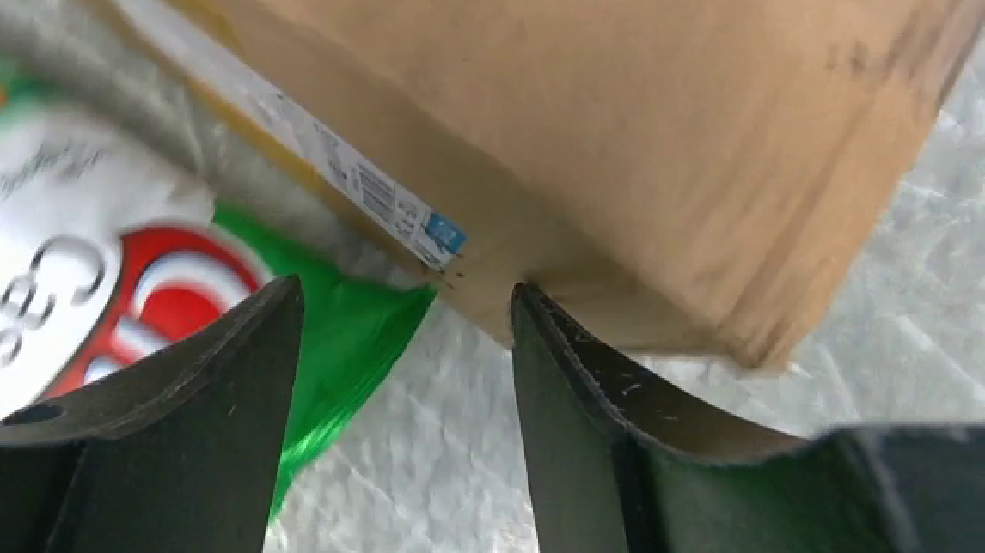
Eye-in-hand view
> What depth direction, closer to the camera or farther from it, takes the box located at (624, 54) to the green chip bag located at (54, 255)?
farther
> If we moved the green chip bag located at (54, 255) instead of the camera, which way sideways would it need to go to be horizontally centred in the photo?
right
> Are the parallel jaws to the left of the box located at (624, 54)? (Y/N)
Y
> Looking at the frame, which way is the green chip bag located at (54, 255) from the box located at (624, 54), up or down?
down
